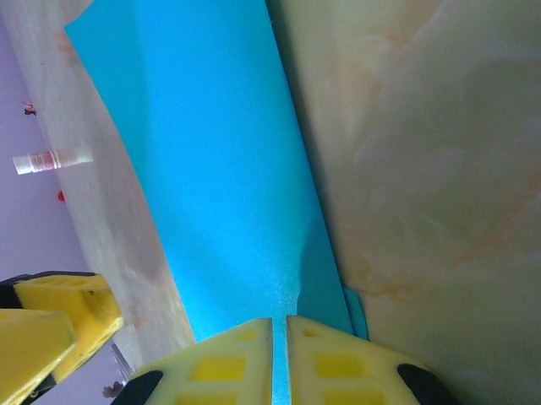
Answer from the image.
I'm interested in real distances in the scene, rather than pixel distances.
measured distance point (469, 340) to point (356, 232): 2.7 cm
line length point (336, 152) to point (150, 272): 19.2 cm
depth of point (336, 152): 6.7 cm
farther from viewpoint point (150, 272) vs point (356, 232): point (150, 272)
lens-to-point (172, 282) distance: 18.7 cm
